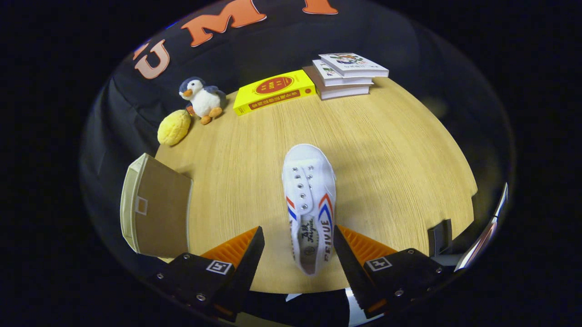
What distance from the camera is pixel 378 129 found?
0.293 meters

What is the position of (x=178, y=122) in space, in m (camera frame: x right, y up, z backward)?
(-0.453, 0.206, -0.415)

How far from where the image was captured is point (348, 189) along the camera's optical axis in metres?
0.252

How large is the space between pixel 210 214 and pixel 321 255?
0.262 metres

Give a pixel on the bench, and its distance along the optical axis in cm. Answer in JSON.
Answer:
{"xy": [386, 150], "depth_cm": 26.6}

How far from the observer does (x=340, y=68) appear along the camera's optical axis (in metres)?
0.302

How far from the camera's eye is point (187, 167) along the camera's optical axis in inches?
15.20

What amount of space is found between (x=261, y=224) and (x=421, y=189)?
318mm

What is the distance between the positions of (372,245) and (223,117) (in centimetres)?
55.4

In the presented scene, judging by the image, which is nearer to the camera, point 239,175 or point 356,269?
point 356,269

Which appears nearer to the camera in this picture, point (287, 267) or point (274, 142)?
point (287, 267)

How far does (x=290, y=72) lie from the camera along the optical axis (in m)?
0.453

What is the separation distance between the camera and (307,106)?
378 millimetres

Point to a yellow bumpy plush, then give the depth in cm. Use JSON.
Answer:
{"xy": [173, 127], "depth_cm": 40.4}

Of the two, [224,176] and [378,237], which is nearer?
[378,237]

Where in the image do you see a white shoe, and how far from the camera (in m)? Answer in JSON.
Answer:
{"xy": [310, 200], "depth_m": 0.201}

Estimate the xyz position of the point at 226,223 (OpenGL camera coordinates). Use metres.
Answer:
(-0.146, -0.131, -0.270)

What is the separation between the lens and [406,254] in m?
0.063

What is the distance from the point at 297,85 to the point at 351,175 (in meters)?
0.344

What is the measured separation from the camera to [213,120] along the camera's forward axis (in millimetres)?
466
